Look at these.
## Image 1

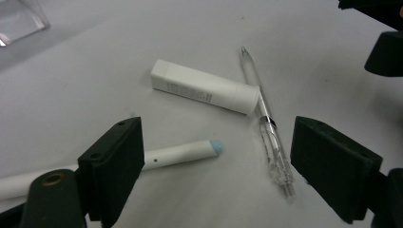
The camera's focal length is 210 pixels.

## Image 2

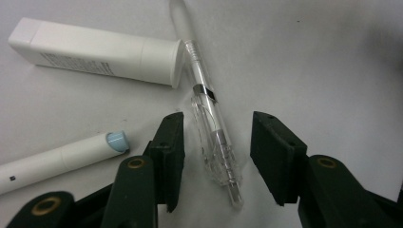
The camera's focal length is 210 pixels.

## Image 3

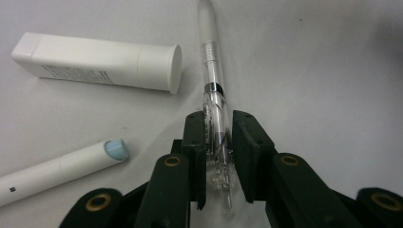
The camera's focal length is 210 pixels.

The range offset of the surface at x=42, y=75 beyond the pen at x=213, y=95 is 2.7 centimetres.
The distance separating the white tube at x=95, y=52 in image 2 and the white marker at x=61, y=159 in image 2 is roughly 5.5 centimetres.
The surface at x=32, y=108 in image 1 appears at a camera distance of 15.7 centimetres.
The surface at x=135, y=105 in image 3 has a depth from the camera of 12.2 centimetres.
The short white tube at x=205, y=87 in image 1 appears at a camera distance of 16.6 centimetres.
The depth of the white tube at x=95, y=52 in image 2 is 10.7 centimetres.
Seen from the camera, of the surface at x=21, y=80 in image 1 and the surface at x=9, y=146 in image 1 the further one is the surface at x=21, y=80 in image 1.
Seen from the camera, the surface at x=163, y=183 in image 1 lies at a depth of 14.6 centimetres.
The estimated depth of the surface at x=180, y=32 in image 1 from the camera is 22.3 centimetres.
